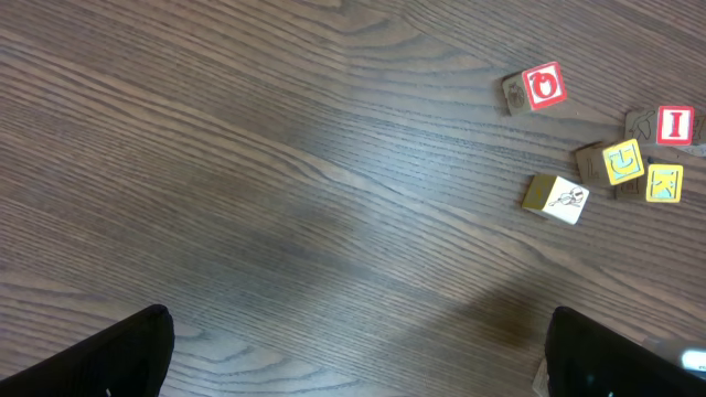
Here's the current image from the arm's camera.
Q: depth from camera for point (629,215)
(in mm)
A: around 312 mm
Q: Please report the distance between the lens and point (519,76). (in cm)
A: around 26.8 cm
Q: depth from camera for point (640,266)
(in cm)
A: around 31.7 cm
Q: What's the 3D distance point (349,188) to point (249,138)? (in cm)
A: around 8.6 cm
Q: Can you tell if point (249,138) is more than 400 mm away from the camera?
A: no
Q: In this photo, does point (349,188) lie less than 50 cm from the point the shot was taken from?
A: yes
